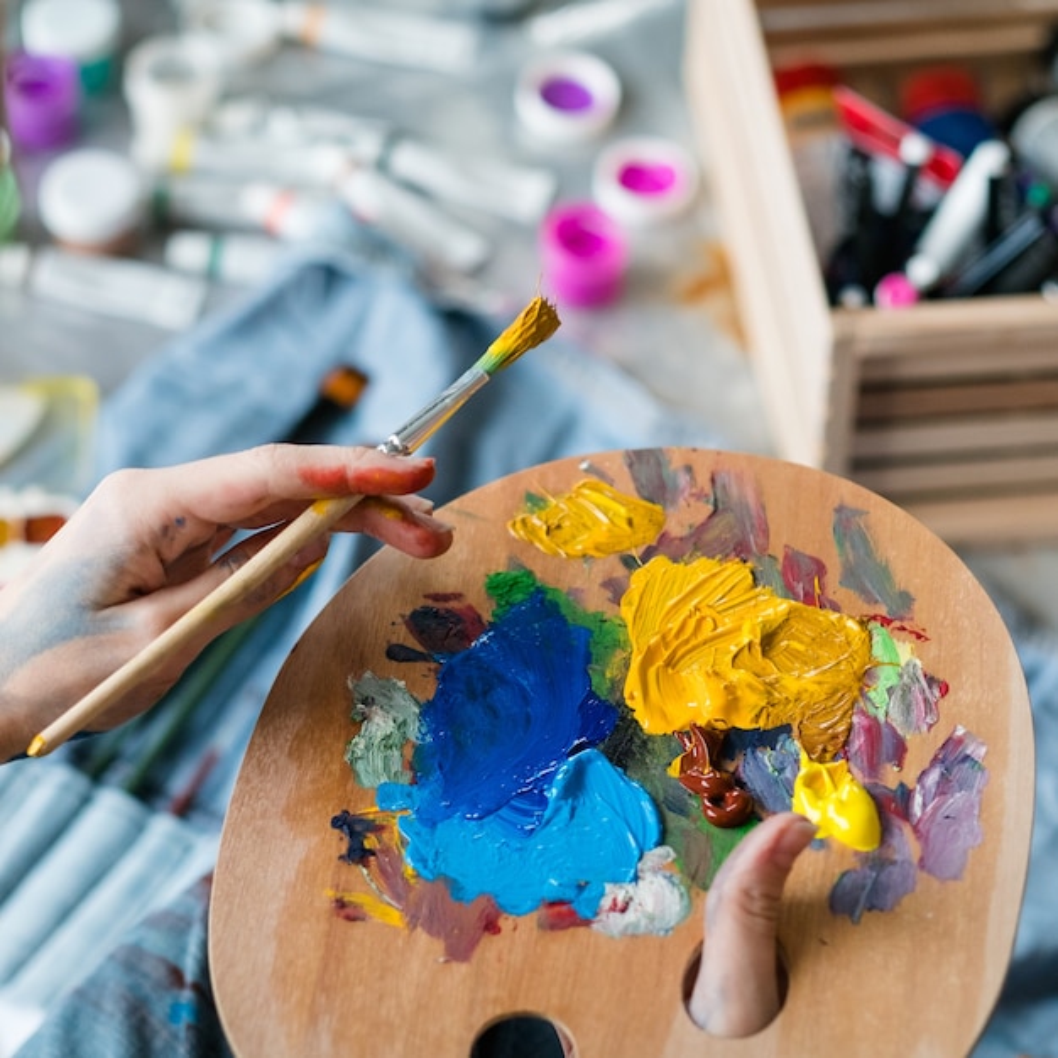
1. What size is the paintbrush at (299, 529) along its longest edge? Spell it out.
twenty centimetres
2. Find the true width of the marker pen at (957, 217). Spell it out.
two centimetres
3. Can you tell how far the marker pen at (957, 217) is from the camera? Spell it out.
ninety-two centimetres
